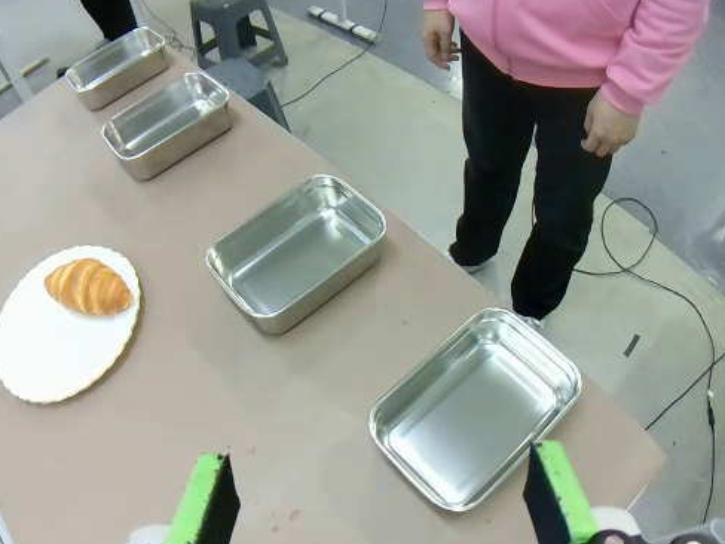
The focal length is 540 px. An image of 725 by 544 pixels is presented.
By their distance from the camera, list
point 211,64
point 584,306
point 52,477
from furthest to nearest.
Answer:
point 211,64, point 584,306, point 52,477

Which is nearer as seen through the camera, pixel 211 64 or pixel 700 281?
pixel 700 281

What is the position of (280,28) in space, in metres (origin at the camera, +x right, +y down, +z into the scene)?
(-0.432, -1.305, 2.651)

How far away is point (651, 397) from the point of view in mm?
1382

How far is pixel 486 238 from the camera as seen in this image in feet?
5.009

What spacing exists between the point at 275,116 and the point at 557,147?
1058 mm

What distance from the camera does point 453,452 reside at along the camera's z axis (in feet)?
1.607

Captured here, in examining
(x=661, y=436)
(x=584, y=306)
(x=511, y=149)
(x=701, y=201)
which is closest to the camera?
(x=511, y=149)

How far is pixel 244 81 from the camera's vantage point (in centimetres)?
160.1

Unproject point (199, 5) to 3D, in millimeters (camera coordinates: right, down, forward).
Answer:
(-687, -1158, 2042)

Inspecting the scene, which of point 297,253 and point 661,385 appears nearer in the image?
point 297,253

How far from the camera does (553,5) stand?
68.3 centimetres

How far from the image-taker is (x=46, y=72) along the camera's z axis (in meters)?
2.516

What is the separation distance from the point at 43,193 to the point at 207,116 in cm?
30.1

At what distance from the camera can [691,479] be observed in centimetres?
123.1

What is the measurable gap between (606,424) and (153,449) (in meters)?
0.469

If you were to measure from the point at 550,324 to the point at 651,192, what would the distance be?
2.440ft

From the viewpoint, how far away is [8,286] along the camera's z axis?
64.9cm

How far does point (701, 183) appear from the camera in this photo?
1818mm

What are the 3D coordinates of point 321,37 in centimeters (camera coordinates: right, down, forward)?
(-20.3, -119.7, 255.8)

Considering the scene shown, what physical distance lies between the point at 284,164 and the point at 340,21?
6.982 feet

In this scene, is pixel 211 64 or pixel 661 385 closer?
pixel 661 385

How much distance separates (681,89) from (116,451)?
2.654 m
